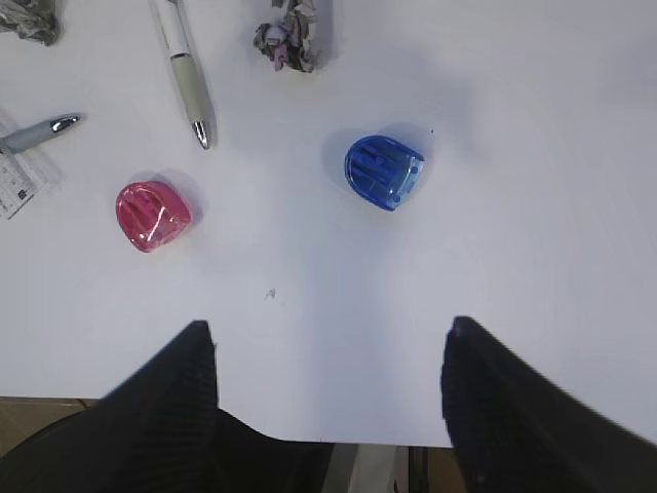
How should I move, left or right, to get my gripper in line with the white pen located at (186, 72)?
left
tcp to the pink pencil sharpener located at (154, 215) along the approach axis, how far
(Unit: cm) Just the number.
18.1
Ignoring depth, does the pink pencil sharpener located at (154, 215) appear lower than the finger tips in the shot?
No.
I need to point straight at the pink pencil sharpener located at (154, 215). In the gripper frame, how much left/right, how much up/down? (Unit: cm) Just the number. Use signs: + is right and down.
-9.9, 4.5
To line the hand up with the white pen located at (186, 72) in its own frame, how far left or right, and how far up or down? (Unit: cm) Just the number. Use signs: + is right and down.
-7.7, -3.3
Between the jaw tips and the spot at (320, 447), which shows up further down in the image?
The spot at (320, 447).
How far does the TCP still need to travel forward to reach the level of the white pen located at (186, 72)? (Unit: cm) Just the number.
20.7
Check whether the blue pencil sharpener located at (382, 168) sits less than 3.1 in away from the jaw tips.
No.
